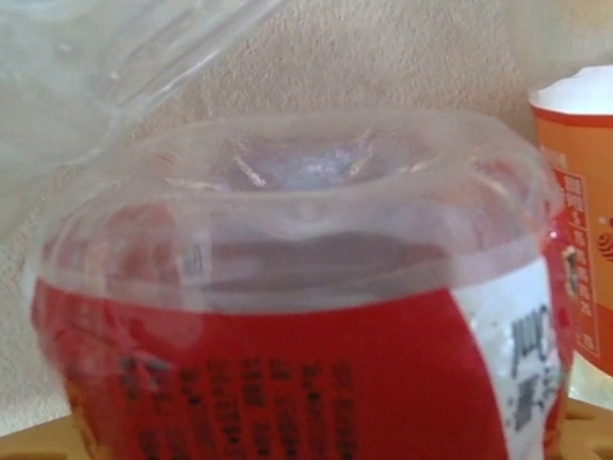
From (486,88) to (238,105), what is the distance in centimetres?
4.8

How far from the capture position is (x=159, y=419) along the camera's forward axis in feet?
0.18

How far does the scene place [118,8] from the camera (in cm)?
8.8

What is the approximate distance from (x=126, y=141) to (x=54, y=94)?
14mm

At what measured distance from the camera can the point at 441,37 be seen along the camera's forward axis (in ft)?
0.32

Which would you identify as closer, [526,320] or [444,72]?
[526,320]

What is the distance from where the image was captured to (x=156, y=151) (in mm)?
92

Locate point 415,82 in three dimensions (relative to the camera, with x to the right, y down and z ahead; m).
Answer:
(0.021, -0.028, 0.099)

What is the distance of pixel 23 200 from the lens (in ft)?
0.31

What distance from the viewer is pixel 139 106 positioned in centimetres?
9.3

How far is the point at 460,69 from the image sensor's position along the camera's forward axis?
0.325ft

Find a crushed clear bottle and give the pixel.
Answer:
(58, 34)

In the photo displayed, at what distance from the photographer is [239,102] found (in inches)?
3.74

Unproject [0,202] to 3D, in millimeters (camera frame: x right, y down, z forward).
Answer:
(-54, -5, 94)

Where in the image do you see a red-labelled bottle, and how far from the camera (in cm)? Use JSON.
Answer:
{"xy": [316, 441], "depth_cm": 5.4}

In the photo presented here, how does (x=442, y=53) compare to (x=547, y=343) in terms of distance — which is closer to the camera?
(x=547, y=343)

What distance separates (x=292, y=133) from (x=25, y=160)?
0.153ft

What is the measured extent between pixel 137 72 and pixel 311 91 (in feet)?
0.10
